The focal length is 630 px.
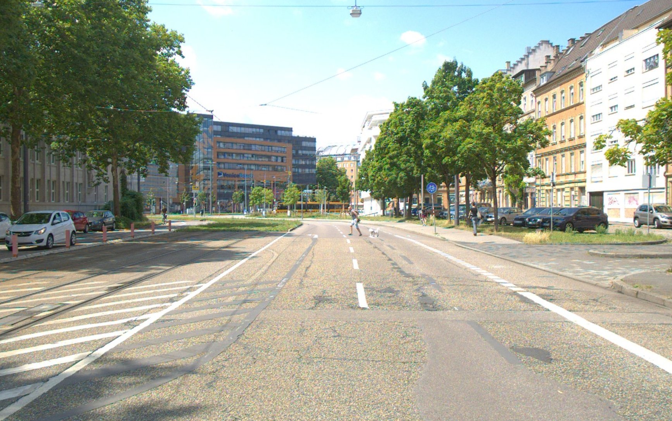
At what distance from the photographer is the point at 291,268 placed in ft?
54.2

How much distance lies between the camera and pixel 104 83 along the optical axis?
31.6m

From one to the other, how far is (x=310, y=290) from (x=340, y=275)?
251 centimetres

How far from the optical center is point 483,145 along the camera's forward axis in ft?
114

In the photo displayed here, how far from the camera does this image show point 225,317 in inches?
357

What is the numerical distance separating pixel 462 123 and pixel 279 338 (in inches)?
1247

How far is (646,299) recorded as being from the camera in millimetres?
11717

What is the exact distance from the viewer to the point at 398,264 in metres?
17.9

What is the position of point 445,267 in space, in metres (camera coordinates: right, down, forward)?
(3.03, 1.49, 17.33)

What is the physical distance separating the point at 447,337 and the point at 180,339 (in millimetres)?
3263

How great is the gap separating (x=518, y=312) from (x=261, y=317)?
13.3 ft

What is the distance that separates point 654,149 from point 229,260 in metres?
11.8

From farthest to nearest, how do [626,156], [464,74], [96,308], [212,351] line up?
[464,74] → [626,156] → [96,308] → [212,351]

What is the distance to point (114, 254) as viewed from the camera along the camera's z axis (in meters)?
22.0

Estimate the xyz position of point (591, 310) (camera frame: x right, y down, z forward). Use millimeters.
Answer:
(4154, 1548, 10234)

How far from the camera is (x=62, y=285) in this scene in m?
13.2

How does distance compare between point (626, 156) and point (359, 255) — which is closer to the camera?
point (626, 156)

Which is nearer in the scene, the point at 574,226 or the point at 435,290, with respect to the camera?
the point at 435,290

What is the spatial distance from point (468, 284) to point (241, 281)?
15.9 feet

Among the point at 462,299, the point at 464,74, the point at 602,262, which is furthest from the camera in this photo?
the point at 464,74

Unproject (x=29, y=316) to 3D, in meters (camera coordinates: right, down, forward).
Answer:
(-4.60, 1.51, 9.35)

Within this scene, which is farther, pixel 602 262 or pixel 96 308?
pixel 602 262

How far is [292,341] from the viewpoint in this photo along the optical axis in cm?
740
